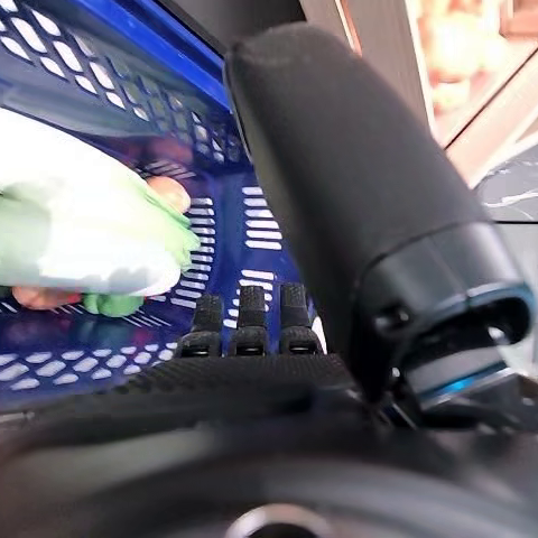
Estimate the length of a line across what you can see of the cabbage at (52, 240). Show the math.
Physical size: about 8.3 cm
Edges: (44, 286), (59, 209)
Size in pixels = sqrt((59 - 44)^2 + (286 - 209)^2) = 78 px
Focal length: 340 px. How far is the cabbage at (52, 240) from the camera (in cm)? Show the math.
Depth = focal length * physical size / size in pixels = 340 * 8.3 / 78 = 36.2 cm
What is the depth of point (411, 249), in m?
0.050
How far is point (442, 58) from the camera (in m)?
0.342
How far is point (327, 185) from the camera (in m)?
0.058
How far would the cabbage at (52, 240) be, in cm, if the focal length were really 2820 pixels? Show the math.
Depth = focal length * physical size / size in pixels = 2820 * 8.3 / 78 = 300.1 cm
